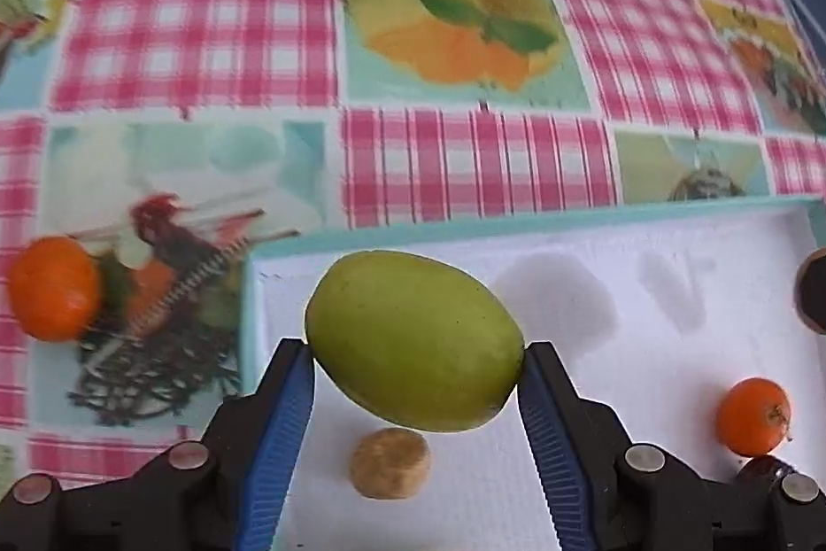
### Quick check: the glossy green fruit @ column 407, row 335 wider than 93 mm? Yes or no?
No.

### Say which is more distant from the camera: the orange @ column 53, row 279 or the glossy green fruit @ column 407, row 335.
orange

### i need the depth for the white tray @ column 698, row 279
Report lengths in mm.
232

